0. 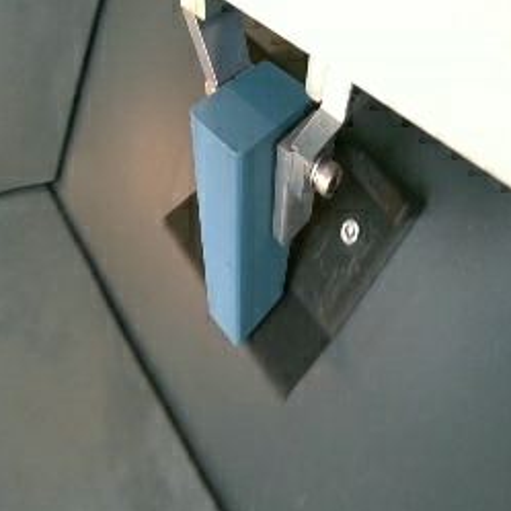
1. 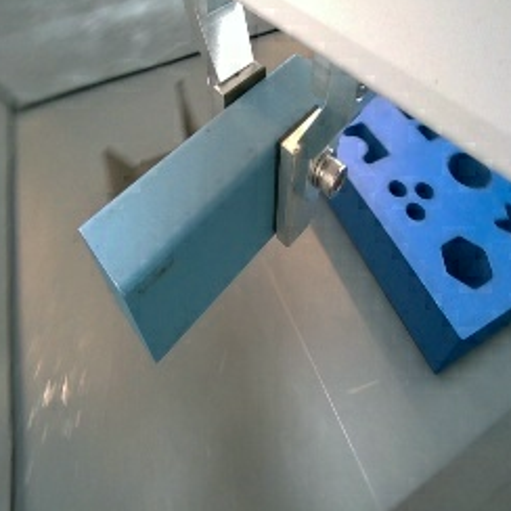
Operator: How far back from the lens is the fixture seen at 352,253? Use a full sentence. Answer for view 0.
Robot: The fixture seen at 352,253 has a depth from the camera of 7 in.
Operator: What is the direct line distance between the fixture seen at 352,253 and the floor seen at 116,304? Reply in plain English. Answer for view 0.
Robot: Straight-line distance, the fixture seen at 352,253 to the floor seen at 116,304: 9 in.
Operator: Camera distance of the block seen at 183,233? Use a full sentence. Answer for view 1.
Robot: The block seen at 183,233 has a depth from the camera of 4 in.
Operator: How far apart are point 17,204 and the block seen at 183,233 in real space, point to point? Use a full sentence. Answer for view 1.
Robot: In the real scene, point 17,204 and the block seen at 183,233 are separated by 16 in, point to point.
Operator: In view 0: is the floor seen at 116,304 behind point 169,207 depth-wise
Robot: Yes.
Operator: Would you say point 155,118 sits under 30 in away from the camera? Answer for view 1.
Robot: Yes.
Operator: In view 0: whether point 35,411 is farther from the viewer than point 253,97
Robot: Yes.
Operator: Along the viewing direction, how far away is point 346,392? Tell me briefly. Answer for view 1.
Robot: Point 346,392 appears at a camera distance of 11 in.
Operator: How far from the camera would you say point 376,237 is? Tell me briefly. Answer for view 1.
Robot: The camera is separated from point 376,237 by 13 in.
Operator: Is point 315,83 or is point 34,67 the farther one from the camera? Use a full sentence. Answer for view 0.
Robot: Of point 315,83 and point 34,67, the more remote from the camera is point 34,67.
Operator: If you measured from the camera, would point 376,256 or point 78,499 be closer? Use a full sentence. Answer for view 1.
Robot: Point 376,256 and point 78,499 differ in depth, and the closer of them is point 78,499.
